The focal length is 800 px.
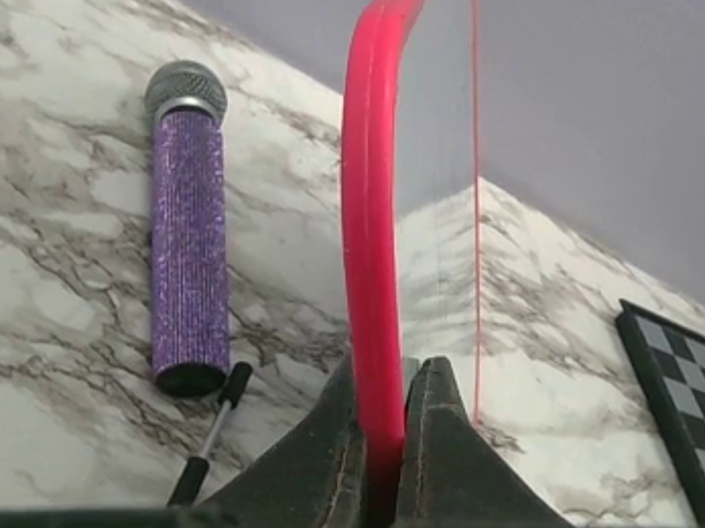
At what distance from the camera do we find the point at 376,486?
9.4cm

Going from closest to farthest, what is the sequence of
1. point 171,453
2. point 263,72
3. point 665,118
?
1. point 171,453
2. point 263,72
3. point 665,118

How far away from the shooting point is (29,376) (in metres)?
0.365

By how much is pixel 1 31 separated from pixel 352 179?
0.489 meters

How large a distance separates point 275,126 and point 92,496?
34.5cm

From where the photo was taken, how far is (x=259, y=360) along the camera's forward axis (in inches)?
17.64

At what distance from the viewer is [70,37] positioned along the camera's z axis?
54.9 cm

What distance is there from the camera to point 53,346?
1.257ft

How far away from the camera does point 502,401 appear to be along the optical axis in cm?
54.9

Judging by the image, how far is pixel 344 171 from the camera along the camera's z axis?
0.315 ft

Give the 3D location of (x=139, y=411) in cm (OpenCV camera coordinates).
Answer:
(-9.9, 6.9, 38.4)

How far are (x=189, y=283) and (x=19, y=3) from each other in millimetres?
260

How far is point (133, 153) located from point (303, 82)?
0.227 metres

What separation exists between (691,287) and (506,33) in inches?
15.33

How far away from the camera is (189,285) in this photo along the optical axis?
412 mm

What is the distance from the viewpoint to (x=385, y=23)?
10.2 centimetres

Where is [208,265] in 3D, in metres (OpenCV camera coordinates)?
(-0.075, 0.001, 0.429)

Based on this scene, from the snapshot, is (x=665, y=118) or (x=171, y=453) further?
(x=665, y=118)

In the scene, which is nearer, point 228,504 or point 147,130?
point 228,504

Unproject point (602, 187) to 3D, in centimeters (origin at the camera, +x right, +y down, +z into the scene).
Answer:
(25.4, -7.8, 79.0)

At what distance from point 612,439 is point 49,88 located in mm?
462

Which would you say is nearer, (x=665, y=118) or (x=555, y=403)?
(x=555, y=403)

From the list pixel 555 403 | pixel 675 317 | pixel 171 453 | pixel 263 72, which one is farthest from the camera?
pixel 675 317
